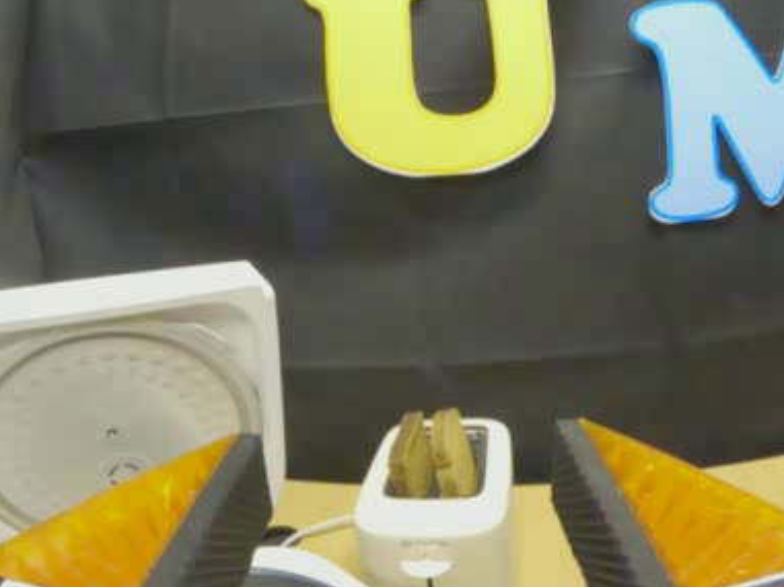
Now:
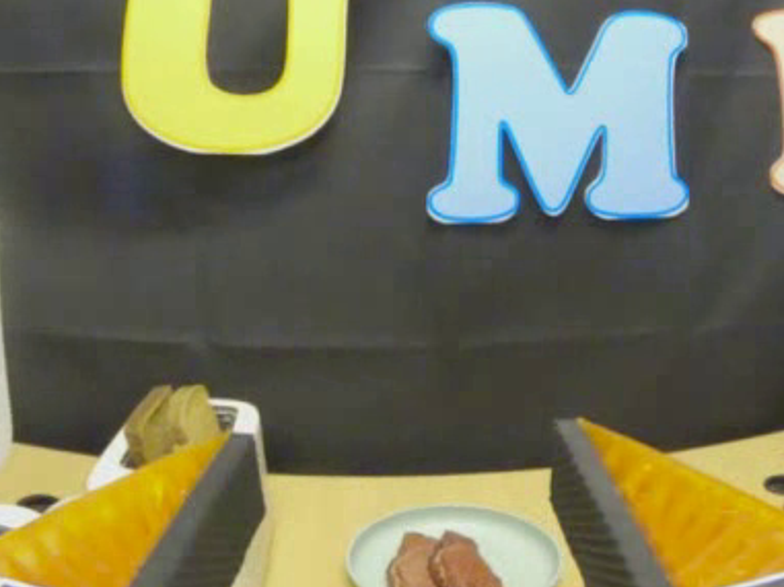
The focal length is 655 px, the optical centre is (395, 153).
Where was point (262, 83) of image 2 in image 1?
[474, 101]
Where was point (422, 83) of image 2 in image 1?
[631, 85]
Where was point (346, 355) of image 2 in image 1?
[582, 362]
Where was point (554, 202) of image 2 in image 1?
[772, 192]
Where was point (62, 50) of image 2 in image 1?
[263, 87]
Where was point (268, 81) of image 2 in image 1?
[480, 98]
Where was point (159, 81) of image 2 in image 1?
[369, 108]
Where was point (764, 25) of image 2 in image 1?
out of view
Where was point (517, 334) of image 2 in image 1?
[745, 328]
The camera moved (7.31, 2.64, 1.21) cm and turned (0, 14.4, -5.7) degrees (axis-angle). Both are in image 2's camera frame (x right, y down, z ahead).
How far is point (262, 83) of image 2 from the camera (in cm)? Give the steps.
Match in image 1: (474, 101)
Lens distortion: too large to triangulate
Depth: about 86.2 cm
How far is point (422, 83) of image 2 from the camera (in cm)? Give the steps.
Match in image 1: (631, 85)
Lens distortion: too large to triangulate
Depth: about 86.1 cm
